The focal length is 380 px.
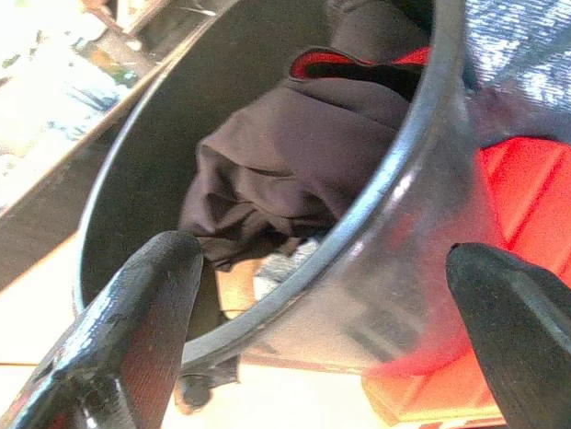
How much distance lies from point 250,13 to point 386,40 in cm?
13.6

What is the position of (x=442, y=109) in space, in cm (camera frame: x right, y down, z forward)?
(5.5, -3.7, 12.9)

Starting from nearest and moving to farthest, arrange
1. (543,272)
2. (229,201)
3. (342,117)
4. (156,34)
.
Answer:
(543,272) < (342,117) < (229,201) < (156,34)

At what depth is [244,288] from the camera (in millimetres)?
317

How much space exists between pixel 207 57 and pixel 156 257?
30.8 cm

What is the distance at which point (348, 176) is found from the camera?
7.46 inches

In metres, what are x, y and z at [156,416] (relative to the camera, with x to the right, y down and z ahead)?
(-0.024, 0.038, 0.070)

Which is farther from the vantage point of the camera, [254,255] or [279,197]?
[254,255]

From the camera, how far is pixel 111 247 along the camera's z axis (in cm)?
29.6

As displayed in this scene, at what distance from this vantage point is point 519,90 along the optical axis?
0.354 m

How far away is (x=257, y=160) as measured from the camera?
0.259 meters

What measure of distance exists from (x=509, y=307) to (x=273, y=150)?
0.165 m

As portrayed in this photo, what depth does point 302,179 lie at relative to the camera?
0.204 m

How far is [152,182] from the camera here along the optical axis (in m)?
0.345

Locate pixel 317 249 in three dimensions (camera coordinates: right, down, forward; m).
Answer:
(0.011, 0.013, 0.131)

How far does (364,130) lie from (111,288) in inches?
5.75

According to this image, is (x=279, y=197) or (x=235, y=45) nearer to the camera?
(x=279, y=197)

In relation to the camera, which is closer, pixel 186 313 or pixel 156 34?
pixel 186 313

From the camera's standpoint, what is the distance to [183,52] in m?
0.337

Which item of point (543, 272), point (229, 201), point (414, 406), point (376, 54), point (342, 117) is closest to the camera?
point (543, 272)

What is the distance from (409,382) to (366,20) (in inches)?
12.93

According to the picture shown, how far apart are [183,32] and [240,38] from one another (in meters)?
0.155

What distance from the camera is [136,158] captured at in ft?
1.113
